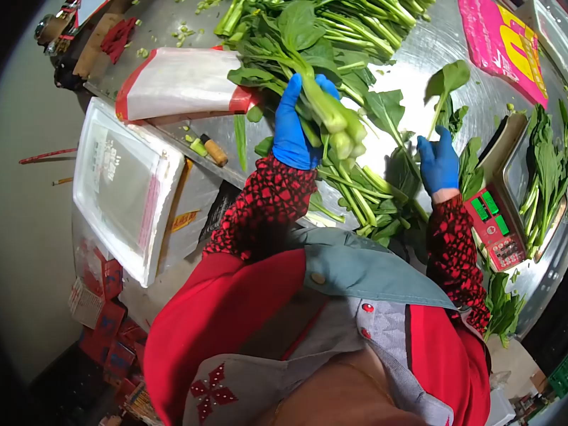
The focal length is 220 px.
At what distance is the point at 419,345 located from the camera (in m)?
0.147

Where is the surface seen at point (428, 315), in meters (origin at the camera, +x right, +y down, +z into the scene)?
(0.148, 0.111, 0.174)

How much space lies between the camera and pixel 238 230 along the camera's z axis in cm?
30.5

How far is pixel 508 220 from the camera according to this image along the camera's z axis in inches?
11.26

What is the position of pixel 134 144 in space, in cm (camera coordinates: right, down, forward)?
(-42.9, -18.5, 48.5)

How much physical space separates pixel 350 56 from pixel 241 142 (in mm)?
300

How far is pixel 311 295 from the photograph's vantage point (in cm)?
19.8

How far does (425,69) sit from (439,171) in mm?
278

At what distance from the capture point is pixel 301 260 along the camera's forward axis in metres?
0.234

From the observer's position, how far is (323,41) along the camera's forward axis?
1.035 feet

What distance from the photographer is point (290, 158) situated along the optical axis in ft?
0.877

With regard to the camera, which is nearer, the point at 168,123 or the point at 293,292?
the point at 293,292

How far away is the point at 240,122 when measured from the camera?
438 millimetres

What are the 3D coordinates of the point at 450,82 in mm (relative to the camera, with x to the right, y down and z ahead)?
(309, -252, 267)

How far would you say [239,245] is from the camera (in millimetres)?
307

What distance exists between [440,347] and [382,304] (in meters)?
0.083

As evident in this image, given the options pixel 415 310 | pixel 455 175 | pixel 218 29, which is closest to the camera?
pixel 415 310

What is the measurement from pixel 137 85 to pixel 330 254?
21.75 inches

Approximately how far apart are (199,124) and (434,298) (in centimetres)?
54.7

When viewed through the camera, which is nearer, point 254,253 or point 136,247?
point 254,253

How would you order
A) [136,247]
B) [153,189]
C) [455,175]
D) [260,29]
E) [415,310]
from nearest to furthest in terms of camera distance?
[415,310] < [455,175] < [260,29] < [153,189] < [136,247]

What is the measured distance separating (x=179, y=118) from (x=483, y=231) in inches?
30.72

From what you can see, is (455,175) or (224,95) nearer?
(455,175)
